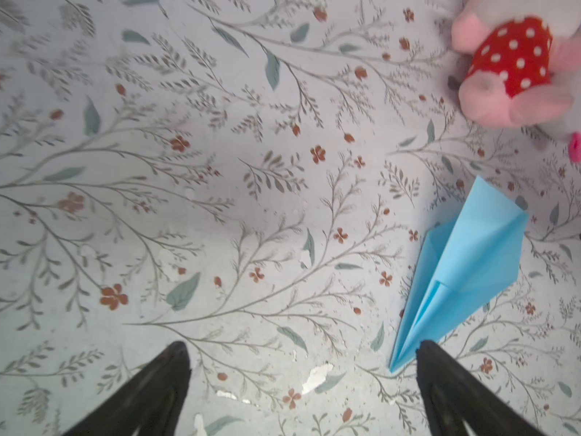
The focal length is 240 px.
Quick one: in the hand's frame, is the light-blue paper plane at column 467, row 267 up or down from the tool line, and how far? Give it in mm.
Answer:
61 millimeters down.
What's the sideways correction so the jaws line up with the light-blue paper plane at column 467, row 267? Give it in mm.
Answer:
161 millimeters right.
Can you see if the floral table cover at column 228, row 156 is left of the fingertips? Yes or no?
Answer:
Yes.
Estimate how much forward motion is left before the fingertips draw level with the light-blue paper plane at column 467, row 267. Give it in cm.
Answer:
12.8 centimeters.
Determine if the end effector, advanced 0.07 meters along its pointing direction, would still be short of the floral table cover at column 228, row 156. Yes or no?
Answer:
Yes.
